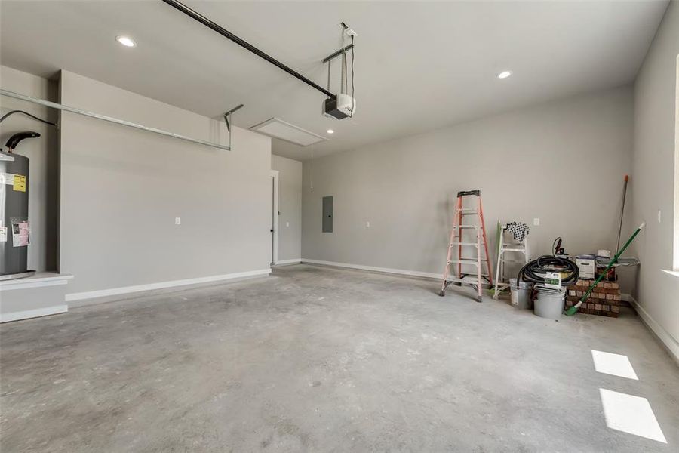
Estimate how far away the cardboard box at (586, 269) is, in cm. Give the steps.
Opposite edges: (585, 258), (585, 279)
Physical size ≈ 29.0 cm
Size in the image = 279 - 258 = 21 px
Focal length ≈ 260 px
Depth = focal length × physical size / size in the image = 260 × 29.0 / 21 = 359.0 cm
